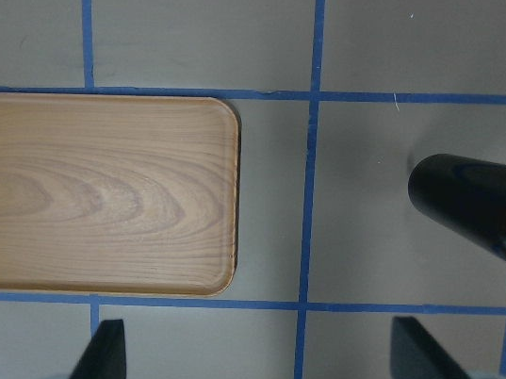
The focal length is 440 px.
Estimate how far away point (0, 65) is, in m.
0.470
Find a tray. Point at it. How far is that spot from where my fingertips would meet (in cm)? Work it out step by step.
Where the fingertips would meet: at (254, 328), depth: about 16.0 cm
Tray: at (89, 193), depth: about 48.8 cm
Forward = object depth - fingertip depth = 48.8 - 16.0 = 32.8 cm
Right of the fingertips: about -16.1 cm
Down from the fingertips: about -3.2 cm
Distance = sqrt(forward^2 + right^2 + down^2) = sqrt(32.8^2 + (-16.1)^2 + (-3.2)^2) = 36.7 cm
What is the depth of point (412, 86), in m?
0.465
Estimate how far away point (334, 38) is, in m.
0.459
